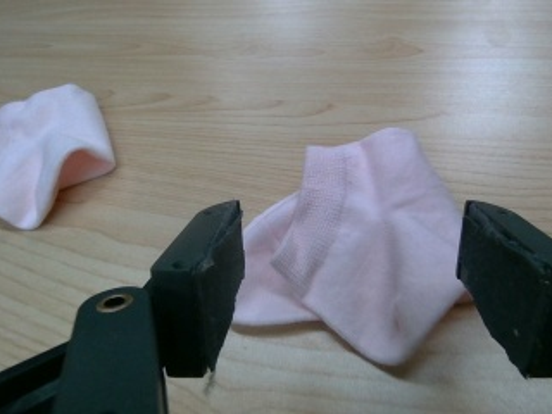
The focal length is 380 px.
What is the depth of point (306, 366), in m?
0.138
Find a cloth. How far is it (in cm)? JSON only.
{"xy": [351, 245], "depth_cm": 14.7}
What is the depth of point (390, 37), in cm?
26.5
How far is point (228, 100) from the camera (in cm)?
24.6
